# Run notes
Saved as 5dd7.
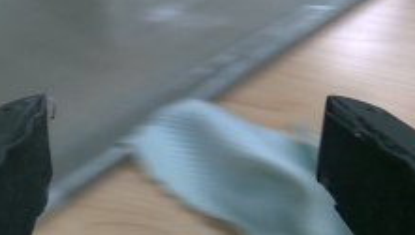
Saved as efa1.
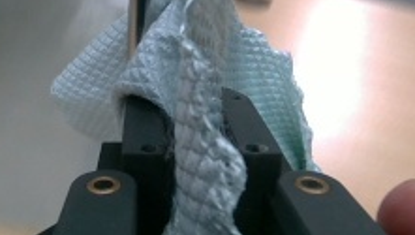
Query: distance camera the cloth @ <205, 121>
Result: Roughly 0.078 m.
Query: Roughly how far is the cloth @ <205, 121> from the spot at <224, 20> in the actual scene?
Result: Close to 0.037 m.
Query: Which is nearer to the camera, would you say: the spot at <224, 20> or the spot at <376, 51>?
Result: the spot at <224, 20>
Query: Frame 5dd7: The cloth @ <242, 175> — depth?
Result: Approximately 0.220 m.
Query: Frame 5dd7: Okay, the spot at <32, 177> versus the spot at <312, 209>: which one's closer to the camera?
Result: Closer: the spot at <32, 177>
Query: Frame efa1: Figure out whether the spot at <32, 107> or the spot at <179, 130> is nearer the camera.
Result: Closer: the spot at <179, 130>
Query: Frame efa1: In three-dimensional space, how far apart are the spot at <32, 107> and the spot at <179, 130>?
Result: About 0.215 m apart.
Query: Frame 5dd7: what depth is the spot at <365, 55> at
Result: The depth is 0.307 m.
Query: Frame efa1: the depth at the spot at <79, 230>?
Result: It's 0.060 m away.
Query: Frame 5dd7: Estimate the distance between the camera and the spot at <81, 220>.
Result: Close to 0.193 m.
